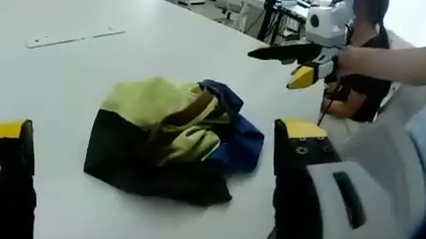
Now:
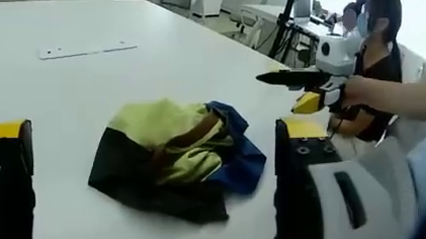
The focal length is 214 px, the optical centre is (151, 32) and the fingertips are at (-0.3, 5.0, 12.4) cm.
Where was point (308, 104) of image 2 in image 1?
[302, 79]
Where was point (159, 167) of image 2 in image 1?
[157, 147]
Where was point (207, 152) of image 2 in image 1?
[205, 130]
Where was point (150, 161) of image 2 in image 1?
[146, 141]
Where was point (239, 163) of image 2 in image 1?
[237, 141]
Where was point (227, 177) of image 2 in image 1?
[226, 156]
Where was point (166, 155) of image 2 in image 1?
[163, 134]
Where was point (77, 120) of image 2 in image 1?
[68, 105]
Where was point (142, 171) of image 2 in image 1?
[139, 153]
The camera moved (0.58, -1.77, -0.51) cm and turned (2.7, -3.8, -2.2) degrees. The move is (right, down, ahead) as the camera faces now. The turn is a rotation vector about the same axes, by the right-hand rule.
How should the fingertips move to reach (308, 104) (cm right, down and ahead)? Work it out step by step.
In image 1: (302, 79)
Lens distortion: too large to triangulate
Depth by eye ~ 22.3 cm
Right of the camera ~ 21.6 cm
Down from the camera ~ 10.0 cm
Offset = (right, down, depth) - fingertips = (21.6, 10.0, 22.3) - (-0.3, 5.0, 12.4) = (21.9, 5.0, 9.9) cm
Is that point where the fingertips would close? no
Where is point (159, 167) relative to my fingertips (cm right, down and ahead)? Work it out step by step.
In image 1: (157, 147)
Lens distortion: too large to triangulate
Depth by eye ~ 21.0 cm
Right of the camera ~ 0.9 cm
Down from the camera ~ 15.6 cm
Offset = (right, down, depth) - fingertips = (0.9, 15.6, 21.0) - (-0.3, 5.0, 12.4) = (1.2, 10.6, 8.6) cm
Is that point where the fingertips would close? no
